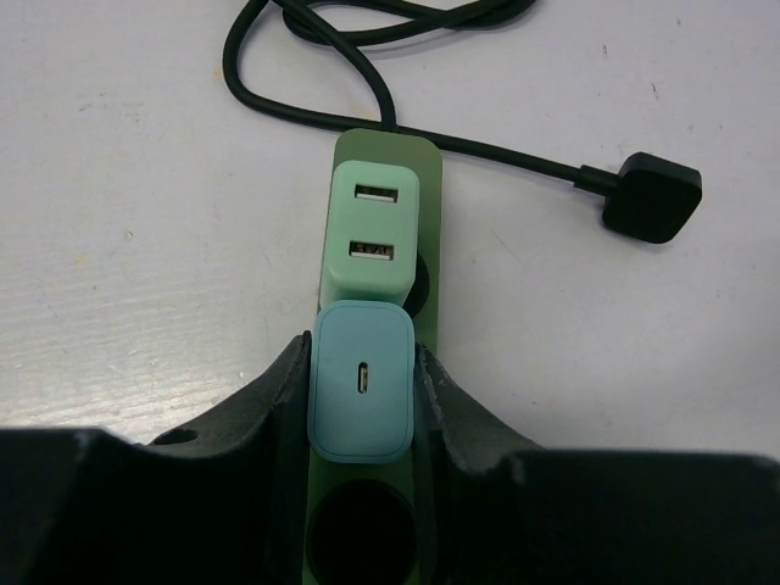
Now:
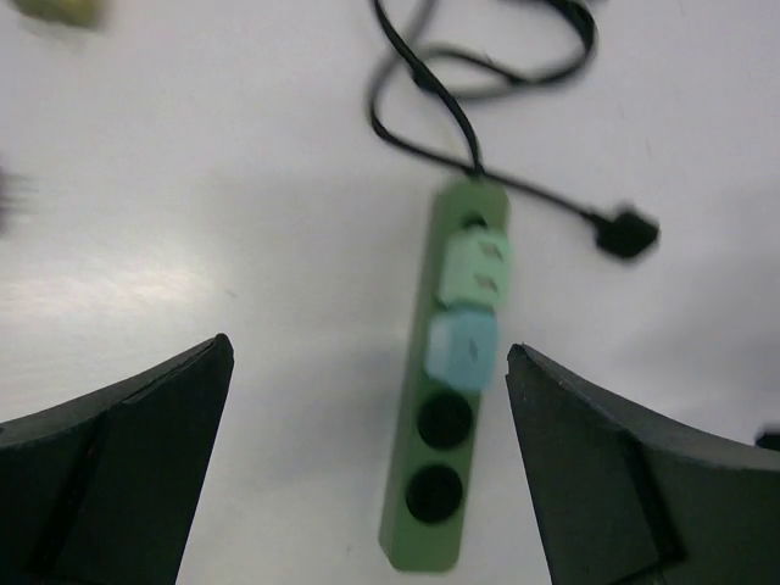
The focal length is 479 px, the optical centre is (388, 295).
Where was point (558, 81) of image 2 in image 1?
[502, 14]
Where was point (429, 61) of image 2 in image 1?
[315, 7]
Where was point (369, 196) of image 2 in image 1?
[231, 184]
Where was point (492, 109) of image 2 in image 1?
[414, 58]
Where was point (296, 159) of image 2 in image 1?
[116, 142]
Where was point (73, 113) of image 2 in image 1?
out of view
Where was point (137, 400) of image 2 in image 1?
on the gripper
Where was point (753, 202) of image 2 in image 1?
out of view
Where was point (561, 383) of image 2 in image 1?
on the gripper
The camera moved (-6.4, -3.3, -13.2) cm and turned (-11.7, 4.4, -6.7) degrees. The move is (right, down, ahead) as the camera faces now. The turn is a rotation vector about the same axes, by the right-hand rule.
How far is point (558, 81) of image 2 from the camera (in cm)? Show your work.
Match in image 1: (502, 14)
Lens distortion: small
Without the rotation = (502, 14) rotated by (11.7, -4.4, 6.7) degrees = (521, -113)
Shift in y = -113 - 81 = -194 px
Pixels from centre = -113 - 295 = -408 px
Depth = (focal length * move down - pixels from centre * move ahead) / shift = (479 * (-3.3) - (-408) * (-13.2)) / (-194) = (-1580.7 - 5385.6) / (-194) = -6966.3 / (-194) = 35.9 cm
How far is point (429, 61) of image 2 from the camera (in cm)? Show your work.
Match in image 1: (315, 7)
Lens distortion: small
Without the rotation = (315, 7) rotated by (11.7, -4.4, 6.7) degrees = (308, -163)
Shift in y = -163 - 61 = -224 px
Pixels from centre = -163 - 295 = -458 px
Depth = (focal length * move down - pixels from centre * move ahead) / shift = (479 * (-3.3) - (-458) * (-13.2)) / (-224) = (-1580.7 - 6045.6) / (-224) = -7626.3 / (-224) = 34.0 cm
